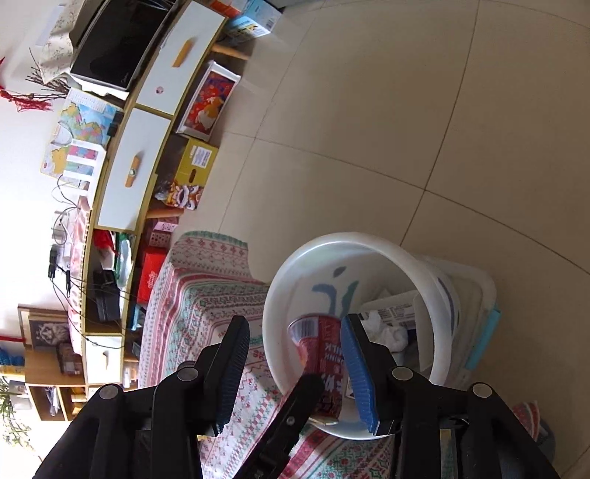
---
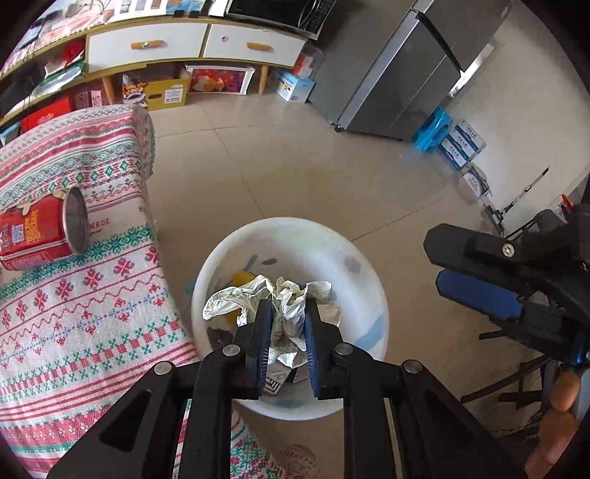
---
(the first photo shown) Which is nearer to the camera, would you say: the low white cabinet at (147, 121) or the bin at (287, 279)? the bin
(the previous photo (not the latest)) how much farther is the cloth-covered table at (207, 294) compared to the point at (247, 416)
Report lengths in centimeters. ~11.9 centimeters
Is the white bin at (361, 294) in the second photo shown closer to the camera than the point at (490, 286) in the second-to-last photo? yes
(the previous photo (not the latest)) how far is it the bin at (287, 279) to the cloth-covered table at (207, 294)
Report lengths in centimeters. ~17.6 centimeters
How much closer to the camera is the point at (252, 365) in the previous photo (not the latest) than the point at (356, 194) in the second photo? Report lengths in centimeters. 56.6 centimeters
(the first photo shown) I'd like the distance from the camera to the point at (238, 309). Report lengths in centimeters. ~40.1 centimeters
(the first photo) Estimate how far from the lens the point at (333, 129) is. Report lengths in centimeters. ~65.3 centimeters
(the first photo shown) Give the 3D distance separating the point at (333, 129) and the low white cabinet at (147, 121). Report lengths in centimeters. ~69.5 centimeters
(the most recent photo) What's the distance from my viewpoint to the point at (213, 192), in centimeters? ~60.5 centimeters
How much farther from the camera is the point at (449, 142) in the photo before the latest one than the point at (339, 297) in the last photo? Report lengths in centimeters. 17.0 centimeters
